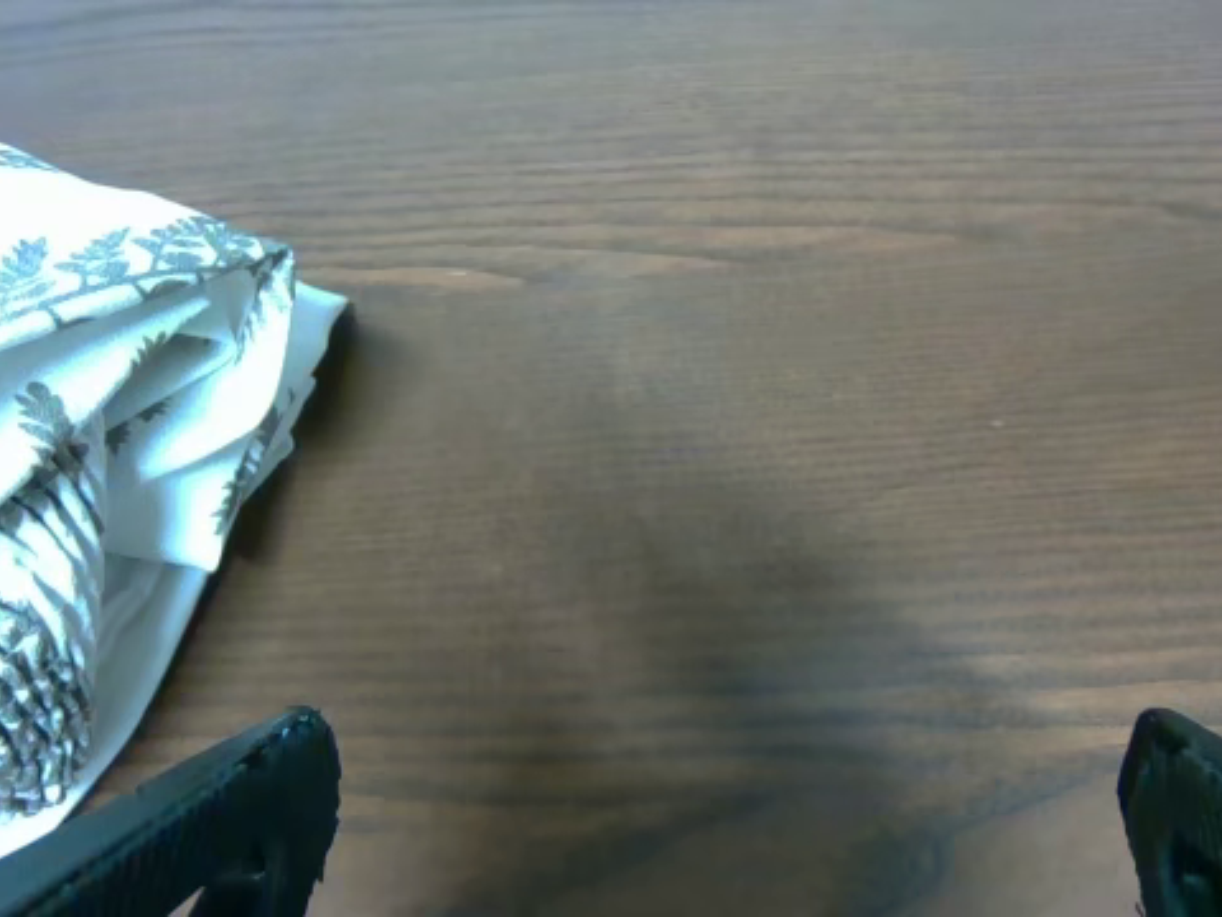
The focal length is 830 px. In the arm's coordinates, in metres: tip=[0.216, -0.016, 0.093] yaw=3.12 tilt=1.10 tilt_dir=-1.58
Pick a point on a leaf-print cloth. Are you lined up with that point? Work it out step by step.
Leaf-print cloth: at (113, 329)
Where the gripper would land if lowered vertically: (722, 901)
Offset right in the picture ≈ -0.117 m
Offset up in the picture ≈ 0.085 m
Picture right, in the arm's axes = (cos(yaw), sin(yaw)) = (cos(3.12), sin(3.12)) = (-1.000, 0.022)
Picture up, in the arm's axes = (-sin(yaw), cos(yaw)) = (-0.022, -1.000)
Move = offset right × picture right + offset up × picture up = -0.117 × (-1.000, 0.022) + 0.085 × (-0.022, -1.000) = (0.115, -0.088) m
Target = tip + move = (0.216, -0.016) + (0.115, -0.088) = (0.331, -0.104) m
Length of the move = √(0.115² + (-0.088)²) = 0.145 m
Lined up (within 0.02 m)? 0.145 ≥ 0.02, so no
